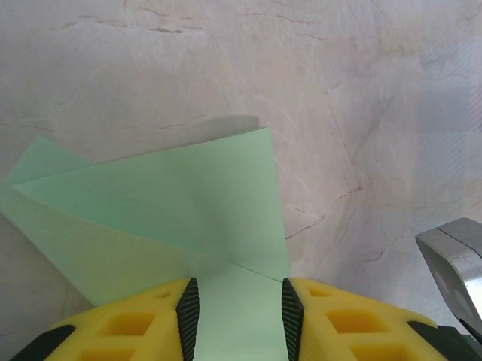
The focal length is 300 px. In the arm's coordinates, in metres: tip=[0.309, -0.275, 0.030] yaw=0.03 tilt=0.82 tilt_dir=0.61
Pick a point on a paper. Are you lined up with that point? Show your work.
Paper: pixel (126, 226)
Spot straight below the gripper: (216, 283)
Error right in the image ≈ -0.030 m
Error up in the image ≈ 0.024 m
Image right, in the arm's axes = (cos(yaw), sin(yaw)) = (cos(0.03), sin(0.03)) = (1.000, 0.030)
Image up, in the arm's axes = (-sin(yaw), cos(yaw)) = (-0.030, 1.000)
Move = error right · image right + error up · image up = -0.030 · (1.000, 0.030) + 0.024 · (-0.030, 1.000) = (-0.031, 0.023) m
Goal = tip + move = (0.309, -0.275) + (-0.031, 0.023) = (0.278, -0.252) m
Distance to move = √((-0.031)² + 0.023²) = 0.039 m
Lined up (within 0.02 m)? 0.039 ≥ 0.02, so no
